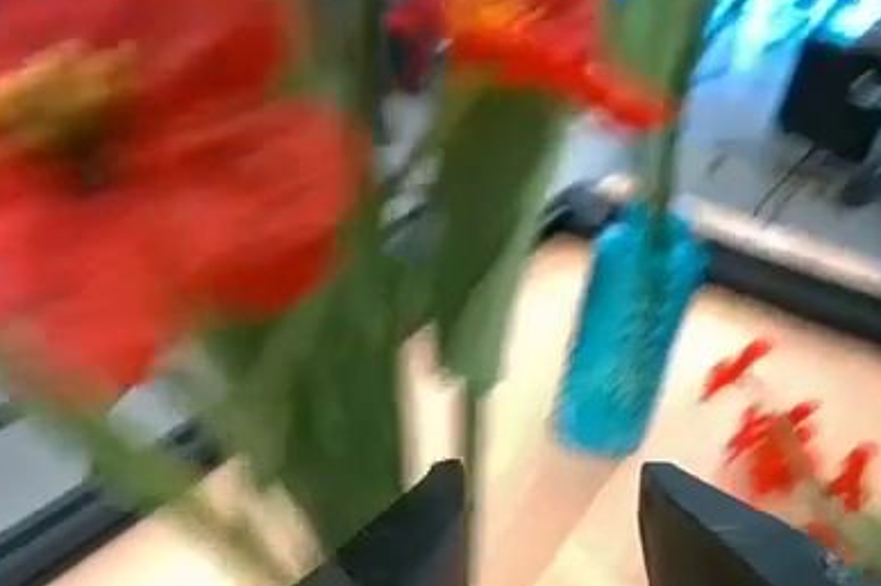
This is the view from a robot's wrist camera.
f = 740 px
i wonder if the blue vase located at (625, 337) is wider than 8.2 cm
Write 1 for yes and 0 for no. 0
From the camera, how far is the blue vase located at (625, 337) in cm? 36.2 cm
